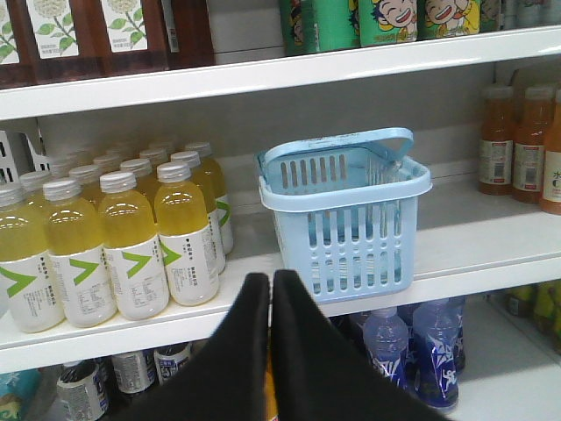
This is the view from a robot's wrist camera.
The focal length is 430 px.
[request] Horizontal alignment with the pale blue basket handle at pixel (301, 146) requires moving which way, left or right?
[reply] Right
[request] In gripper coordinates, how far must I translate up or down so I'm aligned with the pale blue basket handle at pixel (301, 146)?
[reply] Down 55 mm
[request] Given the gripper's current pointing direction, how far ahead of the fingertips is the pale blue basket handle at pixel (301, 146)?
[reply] 356 mm
